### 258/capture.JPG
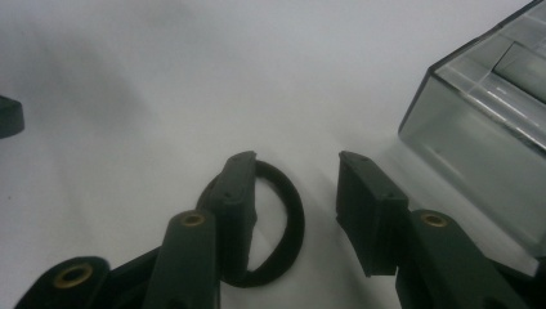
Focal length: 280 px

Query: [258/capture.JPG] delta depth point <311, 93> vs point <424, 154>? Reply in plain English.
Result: It's 2.3 cm farther away.
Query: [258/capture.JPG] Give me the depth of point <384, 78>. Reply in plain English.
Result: It's roughly 14.6 cm from the lens.
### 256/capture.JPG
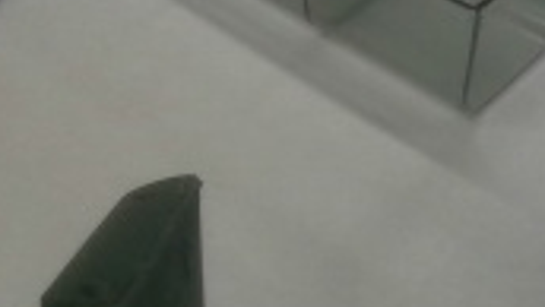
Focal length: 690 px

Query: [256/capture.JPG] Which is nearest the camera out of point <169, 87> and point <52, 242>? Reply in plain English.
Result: Point <52, 242> is nearer the lens.
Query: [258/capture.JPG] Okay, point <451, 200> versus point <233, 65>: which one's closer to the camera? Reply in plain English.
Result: Point <451, 200> sits closer.
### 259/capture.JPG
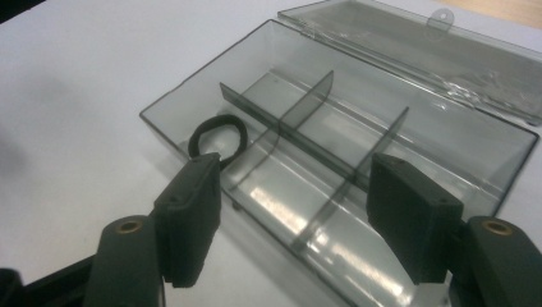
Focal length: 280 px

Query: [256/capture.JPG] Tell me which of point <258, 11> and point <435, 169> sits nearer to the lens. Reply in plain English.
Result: Point <435, 169> is nearer the lens.
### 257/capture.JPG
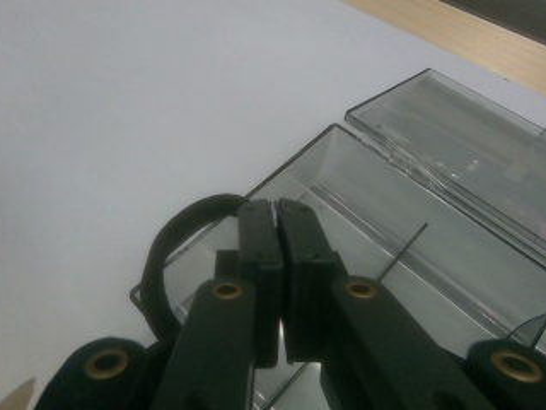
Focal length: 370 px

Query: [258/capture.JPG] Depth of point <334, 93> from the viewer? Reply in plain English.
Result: Roughly 14.4 cm from the viewpoint.
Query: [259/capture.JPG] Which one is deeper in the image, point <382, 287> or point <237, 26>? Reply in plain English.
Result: Point <237, 26> is further away.
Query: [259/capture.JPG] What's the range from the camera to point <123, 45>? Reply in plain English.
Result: Around 30.0 cm.
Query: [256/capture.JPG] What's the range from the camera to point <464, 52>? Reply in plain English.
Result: The camera is 18.0 cm from point <464, 52>.
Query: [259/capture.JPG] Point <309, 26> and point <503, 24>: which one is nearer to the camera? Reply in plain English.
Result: Point <309, 26> is nearer.
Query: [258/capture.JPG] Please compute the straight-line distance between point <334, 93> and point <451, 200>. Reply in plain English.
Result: My estimate is 7.1 cm.
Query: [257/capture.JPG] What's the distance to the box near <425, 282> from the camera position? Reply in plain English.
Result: I'd estimate 19.0 cm.
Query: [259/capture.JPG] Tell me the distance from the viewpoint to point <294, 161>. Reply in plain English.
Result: Approximately 19.1 cm.
